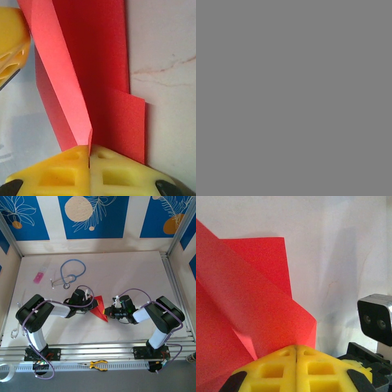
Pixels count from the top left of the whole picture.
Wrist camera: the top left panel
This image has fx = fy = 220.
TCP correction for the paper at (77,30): 1 cm left, 5 cm up.
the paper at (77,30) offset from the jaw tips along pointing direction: 2 cm.
